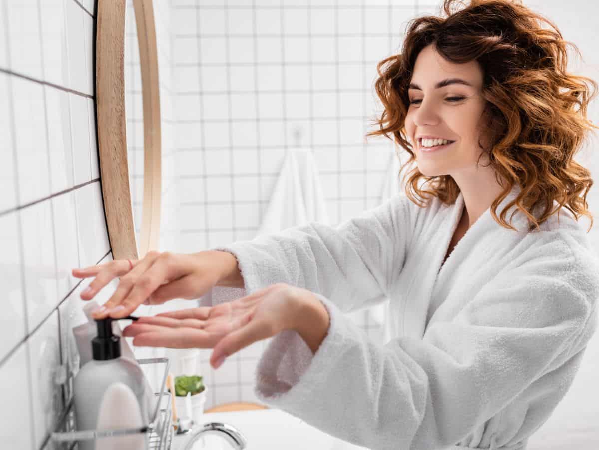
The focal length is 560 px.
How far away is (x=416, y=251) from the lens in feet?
3.96

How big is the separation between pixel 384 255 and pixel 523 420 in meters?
0.41

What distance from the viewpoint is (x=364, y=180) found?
2.29 metres

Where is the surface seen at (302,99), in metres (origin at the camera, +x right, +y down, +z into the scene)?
(0.01, -0.49, 2.21)

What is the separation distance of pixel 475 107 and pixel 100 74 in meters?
0.63

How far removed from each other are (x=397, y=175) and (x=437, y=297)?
116 cm

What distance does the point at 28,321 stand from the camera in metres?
0.49

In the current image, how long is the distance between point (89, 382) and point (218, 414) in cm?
128

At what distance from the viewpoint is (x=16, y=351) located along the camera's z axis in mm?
462

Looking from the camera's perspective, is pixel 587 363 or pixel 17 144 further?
pixel 587 363

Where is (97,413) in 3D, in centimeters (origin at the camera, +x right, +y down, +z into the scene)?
(-19, 18, 54)

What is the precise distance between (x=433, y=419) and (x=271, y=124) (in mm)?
1613

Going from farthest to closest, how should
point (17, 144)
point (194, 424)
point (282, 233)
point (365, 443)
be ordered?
point (194, 424)
point (282, 233)
point (365, 443)
point (17, 144)

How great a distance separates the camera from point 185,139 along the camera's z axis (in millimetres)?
2170

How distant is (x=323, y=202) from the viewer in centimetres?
219

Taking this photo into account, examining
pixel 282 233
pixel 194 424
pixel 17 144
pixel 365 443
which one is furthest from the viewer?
pixel 194 424

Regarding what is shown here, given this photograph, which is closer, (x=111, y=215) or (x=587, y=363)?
(x=111, y=215)

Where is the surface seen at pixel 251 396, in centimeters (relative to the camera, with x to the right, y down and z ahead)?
(-19, 69, 225)

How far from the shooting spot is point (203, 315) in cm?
63

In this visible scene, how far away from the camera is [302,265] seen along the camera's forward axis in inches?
40.8

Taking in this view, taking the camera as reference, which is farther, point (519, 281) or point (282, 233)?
point (282, 233)

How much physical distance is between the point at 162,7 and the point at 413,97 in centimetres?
106

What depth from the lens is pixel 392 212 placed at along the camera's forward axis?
4.10 ft
